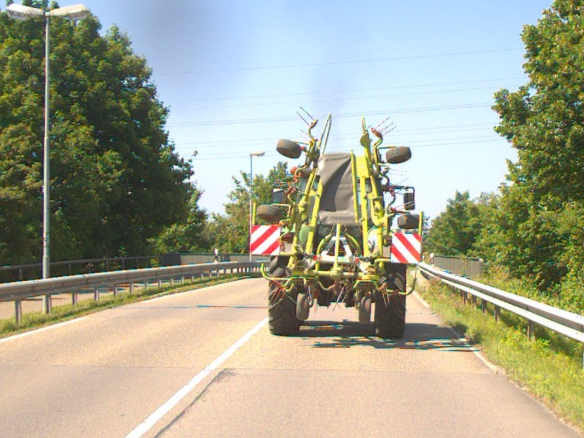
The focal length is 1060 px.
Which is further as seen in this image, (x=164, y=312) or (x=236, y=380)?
(x=164, y=312)

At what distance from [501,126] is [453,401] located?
18.6 meters

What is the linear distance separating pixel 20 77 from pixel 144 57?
971 centimetres

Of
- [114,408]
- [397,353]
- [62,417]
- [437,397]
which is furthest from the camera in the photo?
[397,353]

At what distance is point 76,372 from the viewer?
12522mm

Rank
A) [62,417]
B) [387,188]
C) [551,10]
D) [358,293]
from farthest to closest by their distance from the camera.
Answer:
[551,10] > [387,188] > [358,293] > [62,417]

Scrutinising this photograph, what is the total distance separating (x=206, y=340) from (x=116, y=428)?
7968 millimetres

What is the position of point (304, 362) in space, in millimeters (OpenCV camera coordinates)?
(170, 1801, 13941)

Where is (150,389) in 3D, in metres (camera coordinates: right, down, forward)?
(-1.46, 1.69, 11.06)

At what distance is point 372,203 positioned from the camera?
15822 mm

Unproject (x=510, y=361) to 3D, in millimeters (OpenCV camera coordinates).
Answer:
(2857, 1773, 13666)

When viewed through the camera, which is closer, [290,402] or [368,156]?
[290,402]

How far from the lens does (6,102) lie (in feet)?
129

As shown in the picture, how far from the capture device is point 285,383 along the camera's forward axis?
11683 millimetres

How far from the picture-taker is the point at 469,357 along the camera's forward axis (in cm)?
1474

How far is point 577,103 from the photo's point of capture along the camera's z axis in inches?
987

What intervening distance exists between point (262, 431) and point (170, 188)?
42232mm

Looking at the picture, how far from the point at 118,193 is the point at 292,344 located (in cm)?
2859

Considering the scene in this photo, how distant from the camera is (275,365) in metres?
13.5

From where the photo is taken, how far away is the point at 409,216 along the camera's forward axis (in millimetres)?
15744

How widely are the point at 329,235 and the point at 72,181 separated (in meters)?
26.8

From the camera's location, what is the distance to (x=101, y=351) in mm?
15011
